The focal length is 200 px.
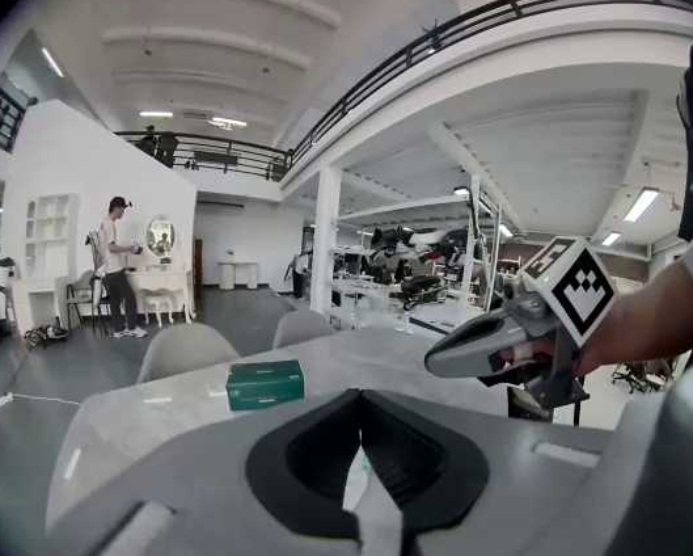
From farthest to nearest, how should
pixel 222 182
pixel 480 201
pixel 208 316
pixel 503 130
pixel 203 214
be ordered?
1. pixel 203 214
2. pixel 222 182
3. pixel 208 316
4. pixel 503 130
5. pixel 480 201

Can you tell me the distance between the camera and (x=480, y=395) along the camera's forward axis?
429 mm

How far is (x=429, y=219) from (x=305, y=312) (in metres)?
1.820

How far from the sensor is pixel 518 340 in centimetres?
13.2

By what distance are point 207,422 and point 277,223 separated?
6175mm

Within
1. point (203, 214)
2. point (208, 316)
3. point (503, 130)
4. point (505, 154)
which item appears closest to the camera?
point (503, 130)

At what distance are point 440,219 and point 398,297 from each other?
3.436 ft

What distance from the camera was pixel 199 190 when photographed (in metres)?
3.711

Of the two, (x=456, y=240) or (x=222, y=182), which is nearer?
(x=456, y=240)

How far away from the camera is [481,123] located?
62.76 inches

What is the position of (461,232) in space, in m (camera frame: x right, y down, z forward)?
(0.889, -0.365, 1.384)

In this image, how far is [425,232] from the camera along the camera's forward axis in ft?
5.371

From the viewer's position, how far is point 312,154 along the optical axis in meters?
2.948

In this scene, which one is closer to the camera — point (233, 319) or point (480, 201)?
point (480, 201)

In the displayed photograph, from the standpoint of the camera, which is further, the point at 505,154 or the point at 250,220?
the point at 250,220

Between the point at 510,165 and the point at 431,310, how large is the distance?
2621 millimetres

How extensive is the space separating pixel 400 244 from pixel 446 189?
2949 mm

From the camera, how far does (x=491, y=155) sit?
2074 mm

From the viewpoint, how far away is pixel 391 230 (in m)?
1.811

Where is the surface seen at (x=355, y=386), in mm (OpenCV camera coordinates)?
(22, 295, 492)

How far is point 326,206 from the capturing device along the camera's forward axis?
2845mm

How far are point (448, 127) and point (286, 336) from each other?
8.706 feet

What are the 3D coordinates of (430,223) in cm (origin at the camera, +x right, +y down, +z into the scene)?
(98.5, -65.9, 220.1)
